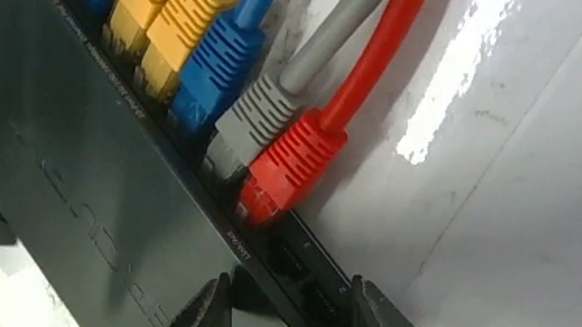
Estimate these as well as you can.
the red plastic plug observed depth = 13.6 centimeters
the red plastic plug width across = 1.3 centimeters
